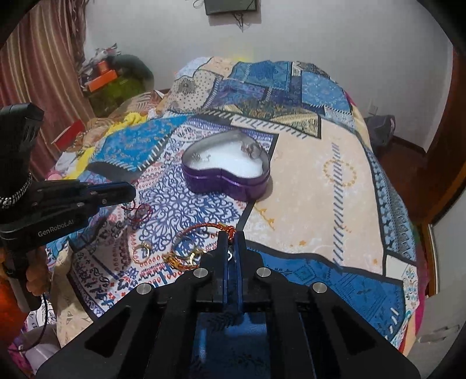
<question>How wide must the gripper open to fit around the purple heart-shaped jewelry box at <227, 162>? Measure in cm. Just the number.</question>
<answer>10.1</answer>
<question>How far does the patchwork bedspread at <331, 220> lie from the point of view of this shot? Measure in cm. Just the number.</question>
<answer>17.2</answer>
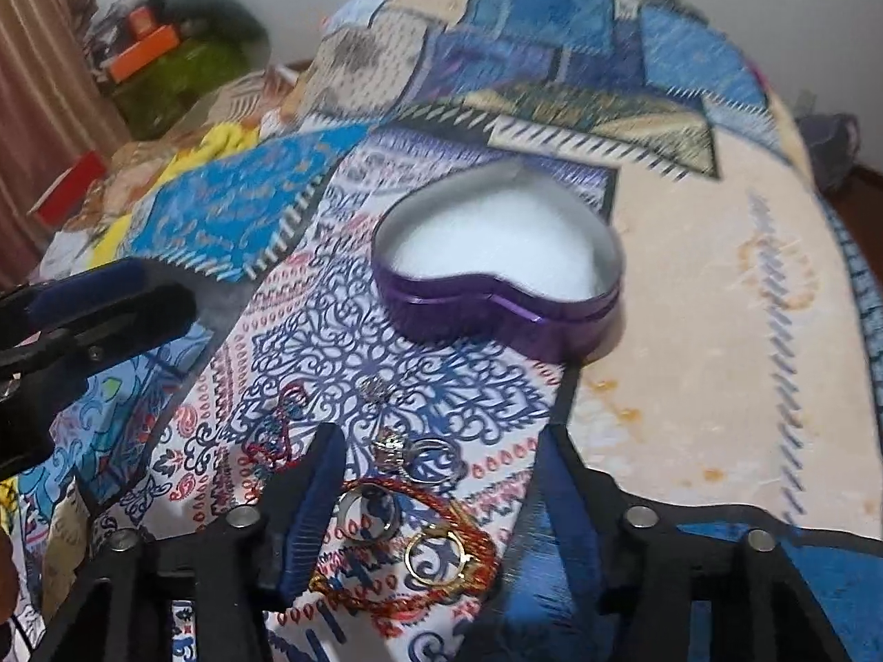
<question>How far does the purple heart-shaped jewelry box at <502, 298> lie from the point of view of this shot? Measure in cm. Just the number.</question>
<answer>15.2</answer>
